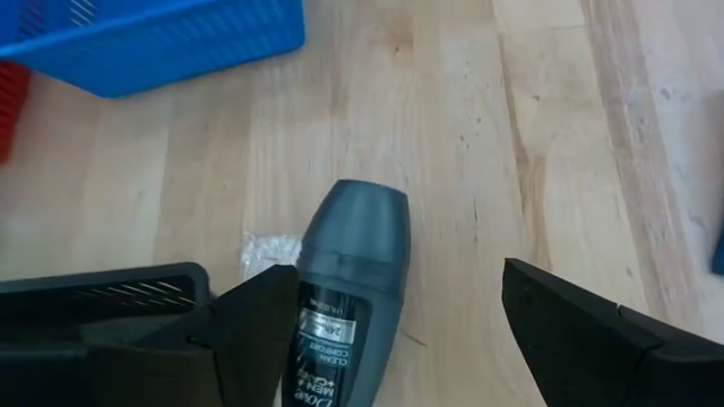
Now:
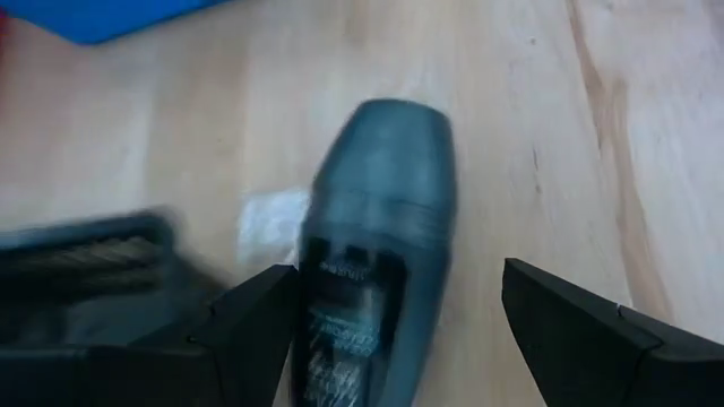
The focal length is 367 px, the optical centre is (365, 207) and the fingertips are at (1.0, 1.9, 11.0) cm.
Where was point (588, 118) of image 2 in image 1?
[516, 184]
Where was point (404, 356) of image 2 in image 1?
[367, 369]
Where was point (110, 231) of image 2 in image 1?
[155, 275]
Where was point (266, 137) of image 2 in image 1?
[265, 187]
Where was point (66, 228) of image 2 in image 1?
[118, 272]
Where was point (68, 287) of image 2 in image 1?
[103, 309]
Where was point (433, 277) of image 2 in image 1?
[390, 314]
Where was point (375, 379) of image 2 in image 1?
[345, 383]
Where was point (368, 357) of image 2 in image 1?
[342, 370]
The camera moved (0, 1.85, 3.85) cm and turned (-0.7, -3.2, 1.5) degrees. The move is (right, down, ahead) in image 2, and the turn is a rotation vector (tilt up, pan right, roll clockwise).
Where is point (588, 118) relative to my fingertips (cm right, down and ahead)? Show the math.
In image 1: (516, 184)
Lens distortion: small
With the camera's turn undone = (516, 184) rotated by (0.7, 3.2, -1.5) degrees = (540, 175)
Disparity in y = 175 − 118 = 57 px
Pixels from centre = 175 − 207 = -32 px
Depth = (focal length × move down − pixels from centre × move ahead) ÷ disparity = (367 × 1.85 − (-32) × 3.85) ÷ 57 = (678.95 − (-123.2)) ÷ 57 = 802.15 ÷ 57 = 14.1 cm
Right of the camera ≈ 8.7 cm
Down from the camera ≈ -3.5 cm
Offset = (right, down, depth) − fingertips = (8.7, -3.5, 14.1) − (1.0, 1.9, 11.0) = (7.7, -5.4, 3.1) cm
Is that point where the fingertips would close? no
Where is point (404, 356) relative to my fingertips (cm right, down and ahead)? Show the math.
In image 1: (367, 369)
Lens distortion: small, but there's too little parallax to triangulate reliably
Depth ≈ 10.0 cm
Right of the camera = (x − centre x) × depth ÷ focal length = (404 − 365) × 10.0 ÷ 367 = 1.1 cm
Down from the camera = (y − centre y) × depth ÷ focal length = (356 − 207) × 10.0 ÷ 367 = 4.1 cm
Offset = (right, down, depth) − fingertips = (1.1, 4.1, 10.0) − (1.0, 1.9, 11.0) = (0.1, 2.2, -1.0) cm
Is that point where the fingertips would close? maybe
